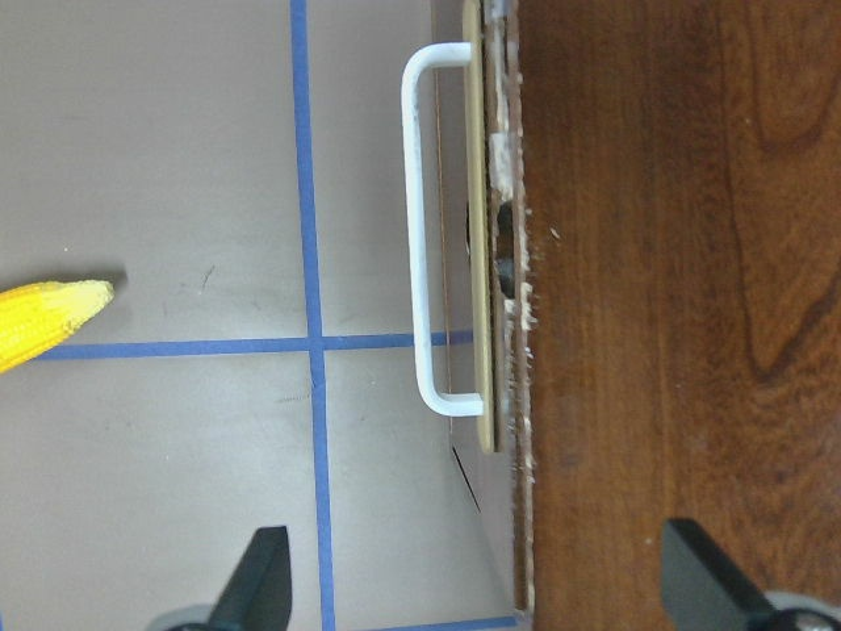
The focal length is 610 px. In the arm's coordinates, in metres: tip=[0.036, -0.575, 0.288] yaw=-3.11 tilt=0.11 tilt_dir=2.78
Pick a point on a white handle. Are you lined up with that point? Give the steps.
White handle: at (439, 55)
Going straight down, the gripper lands at: (424, 397)
Gap right in the picture ≈ 0.010 m
Gap up in the picture ≈ 0.152 m
Picture right, in the arm's axes = (cos(yaw), sin(yaw)) = (cos(-3.11), sin(-3.11)) = (-1.000, -0.032)
Picture up, in the arm's axes = (-sin(yaw), cos(yaw)) = (0.032, -1.000)
Move = gap right × picture right + gap up × picture up = 0.010 × (-1.000, -0.032) + 0.152 × (0.032, -1.000) = (-0.005, -0.152) m
Goal = tip + move = (0.036, -0.575) + (-0.005, -0.152) = (0.031, -0.727) m
Distance to move = √((-0.005)² + (-0.152)²) = 0.152 m
Lined up (within 0.02 m)? 0.152 ≥ 0.02, so no
